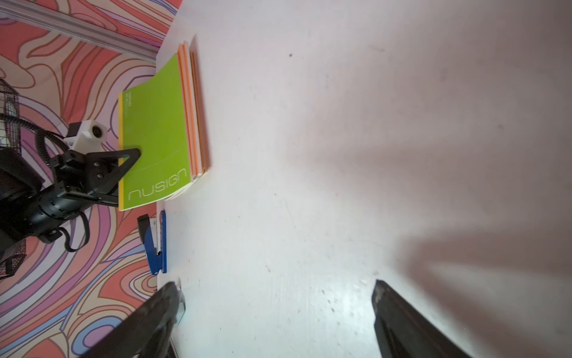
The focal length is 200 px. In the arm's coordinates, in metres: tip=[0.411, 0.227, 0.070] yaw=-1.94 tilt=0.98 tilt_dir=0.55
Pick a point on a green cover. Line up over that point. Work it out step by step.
Green cover: pixel (152, 109)
Spot straight below the gripper: (341, 267)
Error right in the picture ≈ -0.329 m
Error up in the picture ≈ 0.177 m
Picture right, in the arm's axes = (cos(yaw), sin(yaw)) = (cos(-1.94), sin(-1.94)) = (-0.361, -0.933)
Picture up, in the arm's axes = (-sin(yaw), cos(yaw)) = (0.933, -0.361)
Move = error right · picture right + error up · picture up = -0.329 · (-0.361, -0.933) + 0.177 · (0.933, -0.361) = (0.284, 0.243) m
New position = tip + move = (0.411, 0.227) + (0.284, 0.243) = (0.695, 0.470) m
Length of the move = √(0.284² + 0.243²) = 0.374 m
Lined up before moving (within 0.02 m)? 0.374 ≥ 0.02, so no
